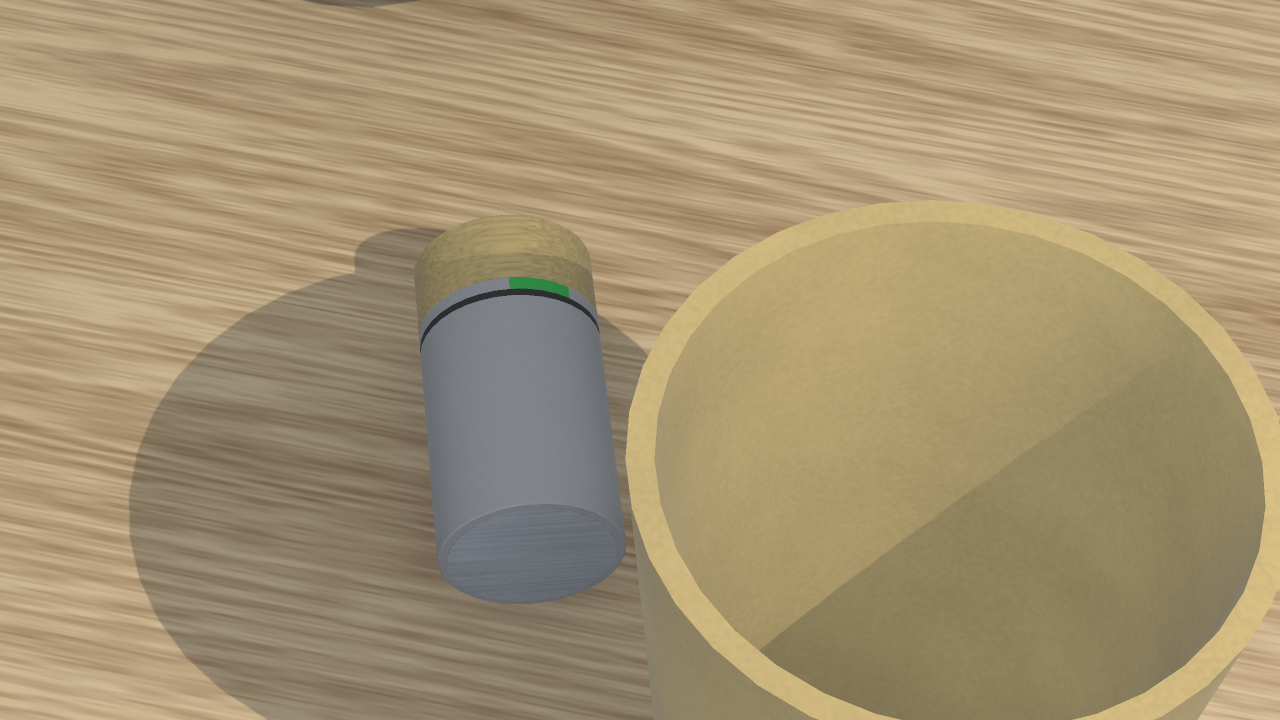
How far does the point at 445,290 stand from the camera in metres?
0.419

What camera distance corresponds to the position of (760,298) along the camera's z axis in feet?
1.063

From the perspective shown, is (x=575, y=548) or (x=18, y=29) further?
(x=18, y=29)

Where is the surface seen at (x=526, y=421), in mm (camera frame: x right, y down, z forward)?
(-15, 8, 402)

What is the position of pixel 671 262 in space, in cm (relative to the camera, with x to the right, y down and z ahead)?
(0.5, -1.5, 45.2)

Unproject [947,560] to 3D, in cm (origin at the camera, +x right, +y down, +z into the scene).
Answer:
(3.8, 2.5, 36.8)

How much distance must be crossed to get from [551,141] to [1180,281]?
0.329 ft

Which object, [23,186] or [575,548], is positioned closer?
[575,548]

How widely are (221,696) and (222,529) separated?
2.7 centimetres

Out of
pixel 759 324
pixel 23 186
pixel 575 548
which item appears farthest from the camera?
pixel 23 186

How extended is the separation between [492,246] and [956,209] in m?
0.109

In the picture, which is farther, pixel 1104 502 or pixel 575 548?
pixel 575 548

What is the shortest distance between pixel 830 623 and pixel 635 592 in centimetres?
4.6

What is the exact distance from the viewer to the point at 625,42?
478mm

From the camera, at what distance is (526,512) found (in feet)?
1.298

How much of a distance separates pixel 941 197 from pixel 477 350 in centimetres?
9.0

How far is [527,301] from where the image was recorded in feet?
1.359

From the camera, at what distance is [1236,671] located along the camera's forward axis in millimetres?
414

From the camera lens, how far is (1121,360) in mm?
330

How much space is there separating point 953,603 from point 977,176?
11.0 centimetres

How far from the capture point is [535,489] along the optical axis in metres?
0.396

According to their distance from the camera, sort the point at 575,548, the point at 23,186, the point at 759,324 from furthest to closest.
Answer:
the point at 23,186
the point at 575,548
the point at 759,324

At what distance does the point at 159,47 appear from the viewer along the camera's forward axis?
47.3 centimetres
